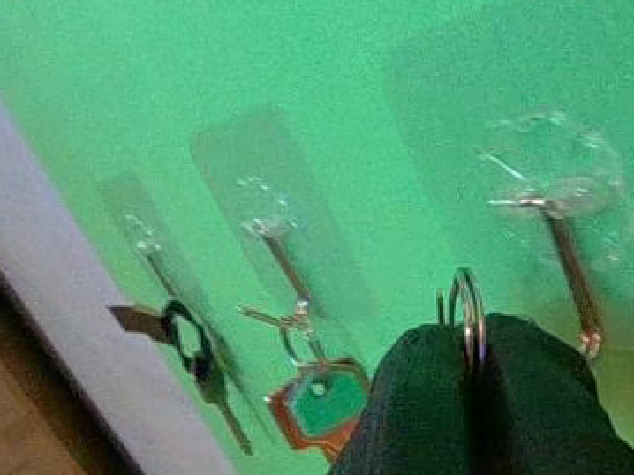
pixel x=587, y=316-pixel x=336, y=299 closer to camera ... Pixel x=587, y=316.
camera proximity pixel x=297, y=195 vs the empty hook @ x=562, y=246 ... The empty hook @ x=562, y=246.
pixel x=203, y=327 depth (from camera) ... 0.27 metres.
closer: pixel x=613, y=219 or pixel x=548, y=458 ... Pixel x=548, y=458.
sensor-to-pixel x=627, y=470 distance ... 0.07 metres.
